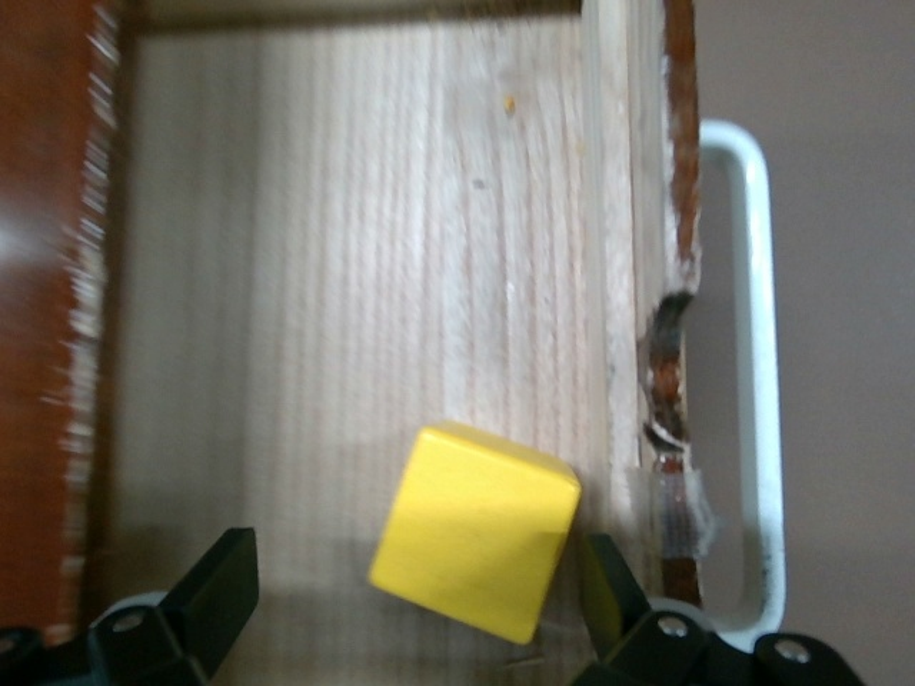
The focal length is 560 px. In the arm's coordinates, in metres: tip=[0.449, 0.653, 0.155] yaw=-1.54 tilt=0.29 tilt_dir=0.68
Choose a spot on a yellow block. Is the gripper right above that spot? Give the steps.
Yellow block: at (475, 536)
Spot straight below the gripper: (429, 541)
Error right in the image ≈ 0.014 m
Error up in the image ≈ 0.002 m
Image right, in the arm's axes = (cos(yaw), sin(yaw)) = (cos(-1.54), sin(-1.54)) = (0.031, -1.000)
Image up, in the arm's axes = (-sin(yaw), cos(yaw)) = (1.000, 0.031)
Move = error right × image right + error up × image up = 0.014 × (0.031, -1.000) + 0.002 × (1.000, 0.031) = (0.002, -0.014) m
New position = tip + move = (0.449, 0.653) + (0.002, -0.014) = (0.451, 0.639) m
Length of the move = √(0.002² + (-0.014)²) = 0.014 m
Lined up (within 0.02 m)? 0.014 < 0.02, so yes
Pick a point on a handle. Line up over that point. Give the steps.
Handle: at (729, 146)
Spot straight below the gripper: (429, 541)
Error right in the image ≈ 0.099 m
Error up in the image ≈ 0.126 m
Image right, in the arm's axes = (cos(yaw), sin(yaw)) = (cos(-1.54), sin(-1.54)) = (0.031, -1.000)
Image up, in the arm's axes = (-sin(yaw), cos(yaw)) = (1.000, 0.031)
Move = error right × image right + error up × image up = 0.099 × (0.031, -1.000) + 0.126 × (1.000, 0.031) = (0.129, -0.095) m
New position = tip + move = (0.449, 0.653) + (0.129, -0.095) = (0.578, 0.558) m
Length of the move = √(0.129² + (-0.095)²) = 0.160 m
Lined up before the move (within 0.02 m)? 0.160 ≥ 0.02, so no
